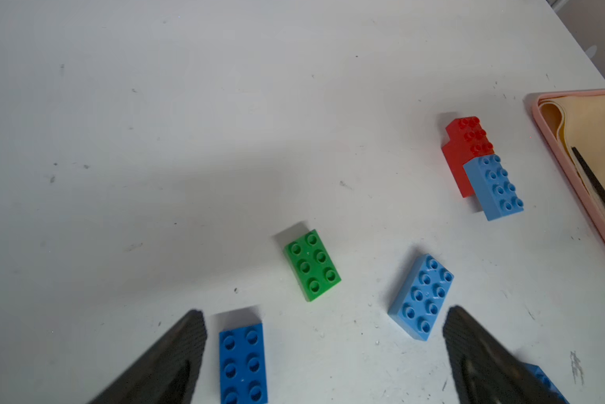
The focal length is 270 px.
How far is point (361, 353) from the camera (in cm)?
22.7
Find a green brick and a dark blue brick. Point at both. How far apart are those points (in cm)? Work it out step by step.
Green brick: pixel (312, 265), depth ≈ 22.8 cm
Dark blue brick: pixel (243, 366), depth ≈ 19.2 cm
Difference across the image ≈ 7.4 cm
Depth difference = 22.8 − 19.2 = 3.6 cm
Distance = √(difference across the image² + depth difference²) = √(7.4² + 3.6²) = 8.2 cm
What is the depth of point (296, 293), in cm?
23.6
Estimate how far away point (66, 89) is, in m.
0.27
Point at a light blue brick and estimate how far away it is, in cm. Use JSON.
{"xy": [422, 296], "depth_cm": 23.4}
